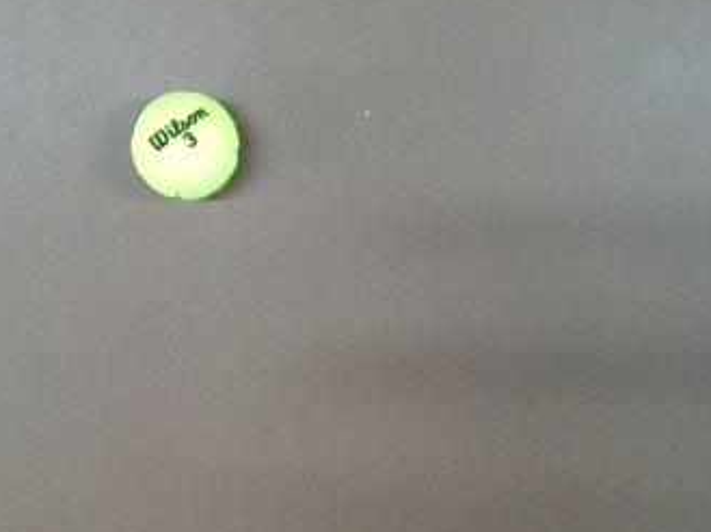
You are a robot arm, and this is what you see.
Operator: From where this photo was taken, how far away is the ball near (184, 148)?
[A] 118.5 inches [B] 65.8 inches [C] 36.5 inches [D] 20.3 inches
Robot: D
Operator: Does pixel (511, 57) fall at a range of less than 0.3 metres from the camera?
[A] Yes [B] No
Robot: B
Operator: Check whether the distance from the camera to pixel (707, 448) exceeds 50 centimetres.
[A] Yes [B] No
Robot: A
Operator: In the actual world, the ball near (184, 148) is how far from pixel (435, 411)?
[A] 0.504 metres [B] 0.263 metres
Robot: B
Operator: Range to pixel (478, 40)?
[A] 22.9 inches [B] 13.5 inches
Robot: A
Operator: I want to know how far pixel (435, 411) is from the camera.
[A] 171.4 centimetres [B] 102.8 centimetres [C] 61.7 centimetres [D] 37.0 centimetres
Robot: C
